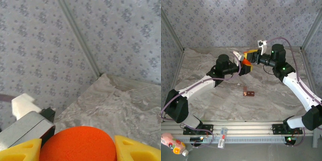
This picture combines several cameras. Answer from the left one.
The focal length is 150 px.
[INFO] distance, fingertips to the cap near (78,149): 0.8 centimeters
